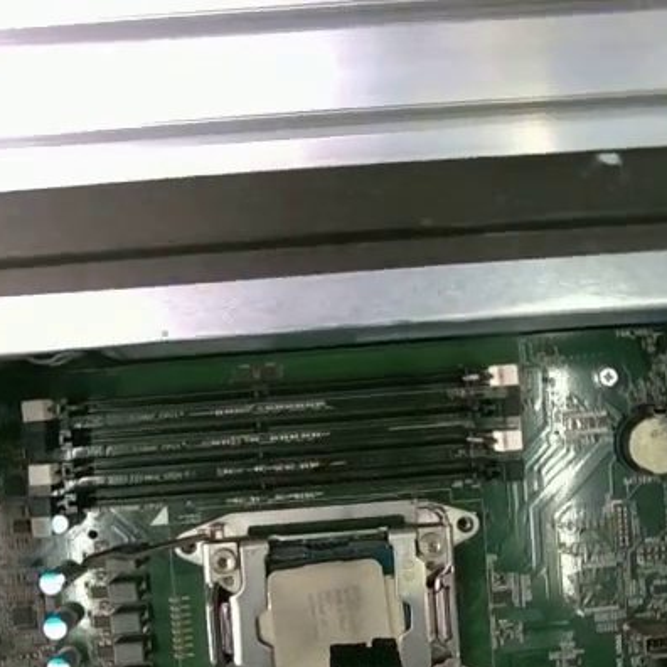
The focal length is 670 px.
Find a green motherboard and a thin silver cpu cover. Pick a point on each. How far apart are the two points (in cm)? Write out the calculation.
Green motherboard: at (585, 556), depth ≈ 22.9 cm
Thin silver cpu cover: at (231, 613), depth ≈ 22.0 cm
Offset in the image plane ≈ 12.1 cm
Depth offset = 22.9 - 22.0 = 0.9 cm
Straight-line distance = √(offset in the image plane² + depth offset²) = √(12.1² + 0.9²) = 12.1 cm
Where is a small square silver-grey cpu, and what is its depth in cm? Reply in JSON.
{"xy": [329, 607], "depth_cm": 21.9}
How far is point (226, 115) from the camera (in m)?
0.247
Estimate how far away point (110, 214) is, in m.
0.076
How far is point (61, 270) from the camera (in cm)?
7.7
